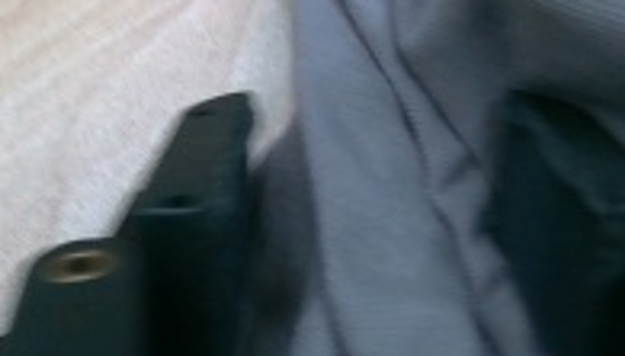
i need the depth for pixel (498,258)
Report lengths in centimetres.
9.6 centimetres
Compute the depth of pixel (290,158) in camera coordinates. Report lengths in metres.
0.101 metres
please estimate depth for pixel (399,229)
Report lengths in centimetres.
9.6 centimetres
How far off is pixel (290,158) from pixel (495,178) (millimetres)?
29 millimetres
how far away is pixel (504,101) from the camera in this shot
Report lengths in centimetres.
9.9 centimetres
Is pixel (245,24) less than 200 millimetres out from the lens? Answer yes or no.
yes
